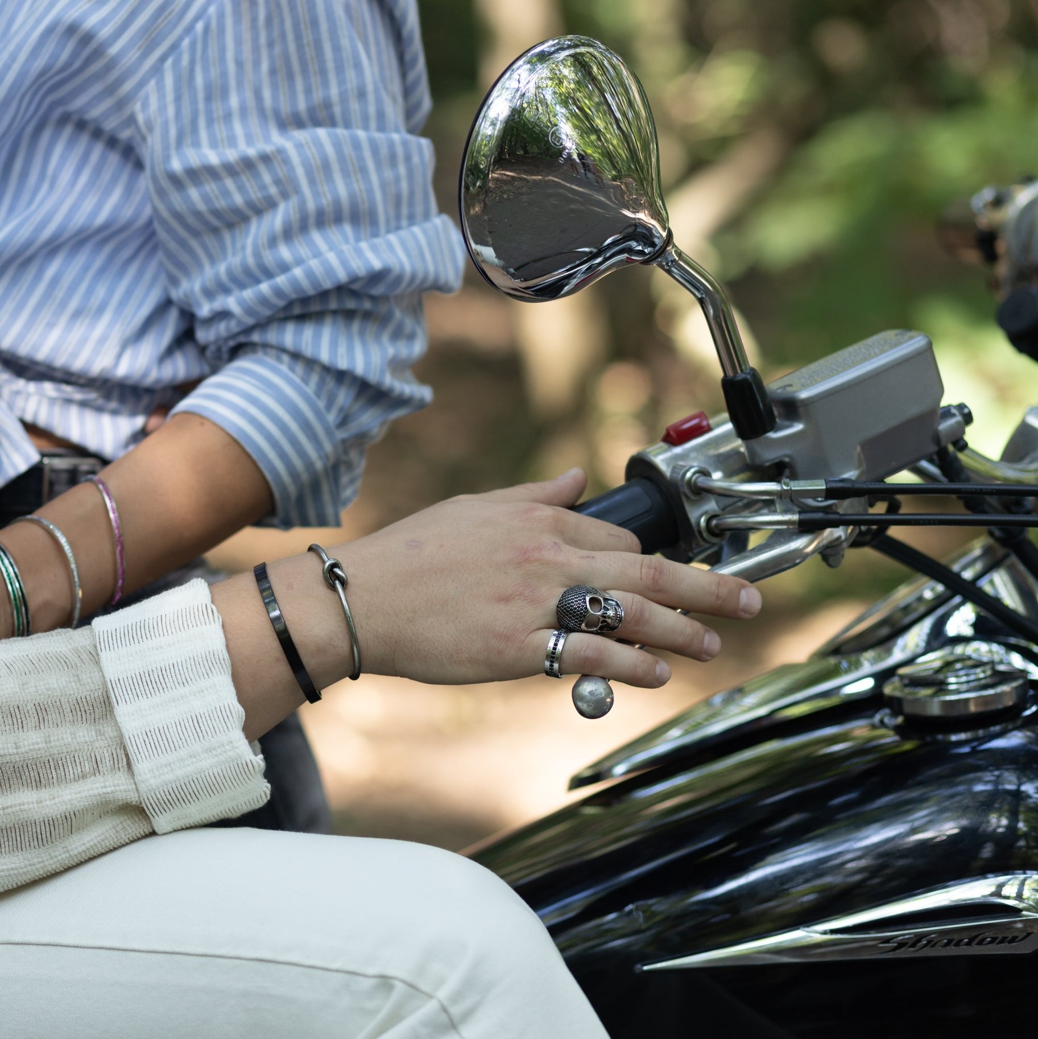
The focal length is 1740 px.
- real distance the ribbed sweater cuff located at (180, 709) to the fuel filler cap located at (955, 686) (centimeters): 38
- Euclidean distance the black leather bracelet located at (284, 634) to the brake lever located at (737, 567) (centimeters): 21
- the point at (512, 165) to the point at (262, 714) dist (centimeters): 27
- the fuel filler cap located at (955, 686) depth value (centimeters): 87
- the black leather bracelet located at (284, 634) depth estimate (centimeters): 79
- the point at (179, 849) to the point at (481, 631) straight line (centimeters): 17
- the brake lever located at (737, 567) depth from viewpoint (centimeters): 82
